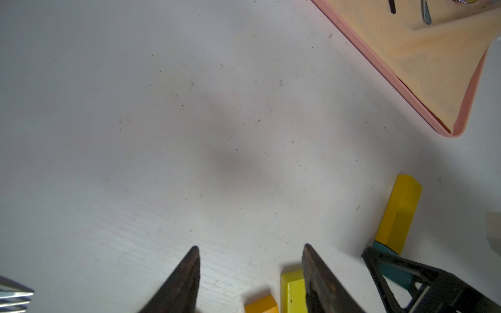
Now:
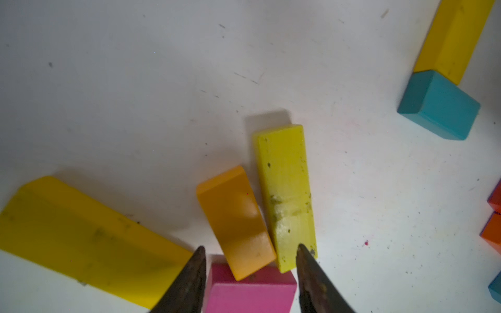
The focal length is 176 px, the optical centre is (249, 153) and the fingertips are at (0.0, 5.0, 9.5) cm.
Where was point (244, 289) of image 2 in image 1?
out of view
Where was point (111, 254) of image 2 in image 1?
out of view
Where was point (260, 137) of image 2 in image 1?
[289, 283]
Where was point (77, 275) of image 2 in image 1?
out of view
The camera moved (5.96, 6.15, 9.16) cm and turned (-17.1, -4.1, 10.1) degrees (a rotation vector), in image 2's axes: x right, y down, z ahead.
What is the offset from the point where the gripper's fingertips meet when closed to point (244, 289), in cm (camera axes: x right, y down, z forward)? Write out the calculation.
In image 1: out of view, so can't triangulate
Depth by eye ~ 11.2 cm
Right of the camera ~ -0.3 cm
Down from the camera ~ 8.1 cm
Offset = (right, down, depth) - fingertips = (-0.3, 8.1, 11.2) - (0.0, 5.0, 9.5) = (-0.3, 3.1, 1.7) cm
Is that point where the fingertips would close? no
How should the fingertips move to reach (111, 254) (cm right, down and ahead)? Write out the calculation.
In image 1: out of view, so can't triangulate
Depth by eye ~ 8.9 cm
Right of the camera ~ -7.0 cm
Down from the camera ~ 4.8 cm
Offset = (right, down, depth) - fingertips = (-7.0, 4.8, 8.9) - (0.0, 5.0, 9.5) = (-7.0, -0.2, -0.6) cm
Is that point where the fingertips would close? no
